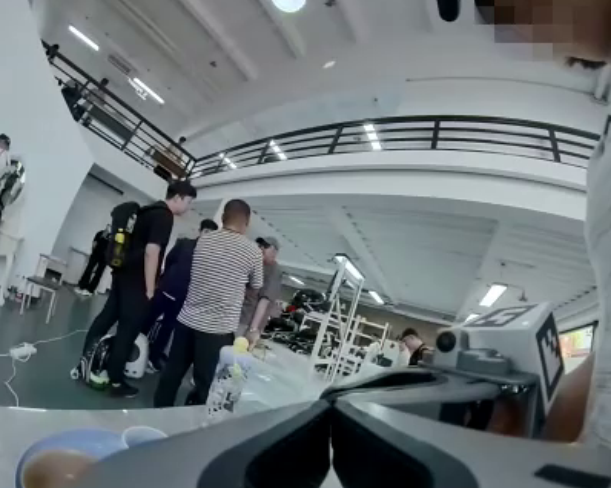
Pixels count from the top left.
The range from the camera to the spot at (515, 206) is 1428 millimeters.
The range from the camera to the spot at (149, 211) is 1614 millimeters.
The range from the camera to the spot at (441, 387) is 98 millimeters.
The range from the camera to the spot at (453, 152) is 1805 millimeters.
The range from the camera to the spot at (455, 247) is 2806 millimeters.
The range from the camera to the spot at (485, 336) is 131 millimeters.
